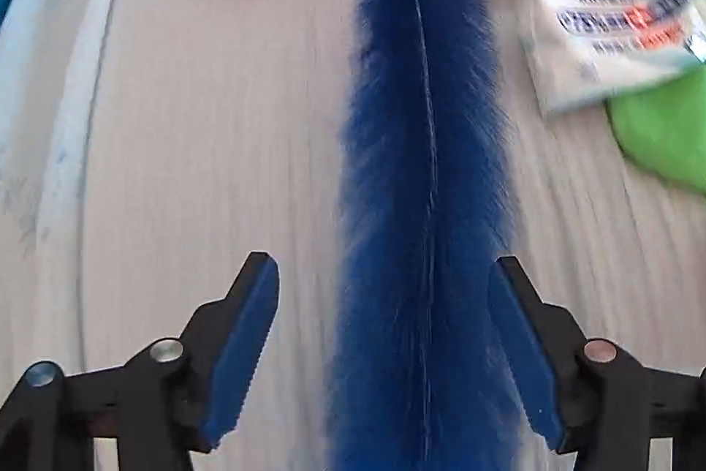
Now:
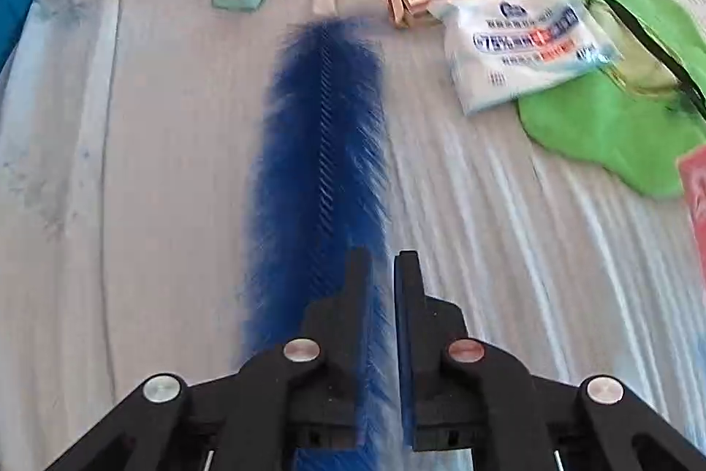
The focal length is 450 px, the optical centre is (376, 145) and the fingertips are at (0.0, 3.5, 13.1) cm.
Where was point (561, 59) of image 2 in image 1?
[666, 49]
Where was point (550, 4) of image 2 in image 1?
out of view
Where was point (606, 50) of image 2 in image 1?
out of view
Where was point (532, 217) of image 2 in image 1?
[619, 260]
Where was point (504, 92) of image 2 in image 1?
[596, 89]
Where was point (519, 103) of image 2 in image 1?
[612, 105]
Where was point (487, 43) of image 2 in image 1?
[575, 21]
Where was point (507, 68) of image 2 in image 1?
[600, 57]
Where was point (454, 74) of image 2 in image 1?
[530, 59]
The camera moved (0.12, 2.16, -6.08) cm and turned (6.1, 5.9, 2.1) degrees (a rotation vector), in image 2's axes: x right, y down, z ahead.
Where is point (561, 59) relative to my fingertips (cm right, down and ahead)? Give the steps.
In image 1: (666, 49)
Lens distortion: too large to triangulate
Depth by eye ~ 24.4 cm
Right of the camera ~ 10.8 cm
Down from the camera ~ -5.0 cm
From the fingertips = (right, down, depth) - fingertips = (10.8, -5.0, 24.4) - (0.0, 3.5, 13.1) = (10.8, -8.5, 11.3) cm
Between the fingers? no
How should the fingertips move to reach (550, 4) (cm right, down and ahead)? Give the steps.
In image 1: out of view, so can't triangulate
Depth by eye ~ 25.0 cm
Right of the camera ~ 10.6 cm
Down from the camera ~ -8.6 cm
From the fingertips = (right, down, depth) - fingertips = (10.6, -8.6, 25.0) - (0.0, 3.5, 13.1) = (10.6, -12.1, 11.9) cm
Between the fingers? no
